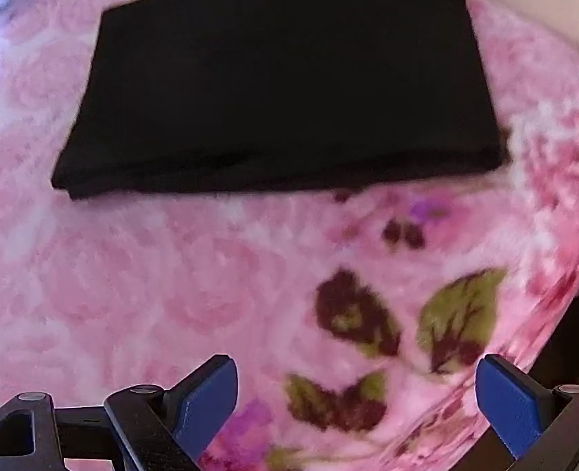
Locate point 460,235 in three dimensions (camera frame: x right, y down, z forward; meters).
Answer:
(0.112, 0.000, 0.327)

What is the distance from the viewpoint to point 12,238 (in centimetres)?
41.8

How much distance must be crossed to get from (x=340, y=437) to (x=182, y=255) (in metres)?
0.170

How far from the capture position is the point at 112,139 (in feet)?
1.271

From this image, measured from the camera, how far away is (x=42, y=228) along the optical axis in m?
0.414

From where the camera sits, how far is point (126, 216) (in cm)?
39.8

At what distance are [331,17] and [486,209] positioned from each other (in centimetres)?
20.9

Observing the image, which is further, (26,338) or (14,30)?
(14,30)

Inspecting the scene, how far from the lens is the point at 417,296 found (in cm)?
31.2

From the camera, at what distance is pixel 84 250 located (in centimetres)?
39.0

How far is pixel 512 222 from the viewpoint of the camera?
325mm

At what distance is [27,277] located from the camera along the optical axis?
0.390 metres

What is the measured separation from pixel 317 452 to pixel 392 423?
47mm

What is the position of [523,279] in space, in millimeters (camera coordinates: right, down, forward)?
(152, 29, 311)

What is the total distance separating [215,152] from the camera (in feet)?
1.183

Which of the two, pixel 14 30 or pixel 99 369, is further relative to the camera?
pixel 14 30

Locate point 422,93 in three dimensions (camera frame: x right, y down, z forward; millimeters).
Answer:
(95, -104, 356)

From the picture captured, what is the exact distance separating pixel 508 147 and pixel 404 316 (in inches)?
6.00

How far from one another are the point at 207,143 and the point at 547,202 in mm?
245

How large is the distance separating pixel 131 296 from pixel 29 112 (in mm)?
289
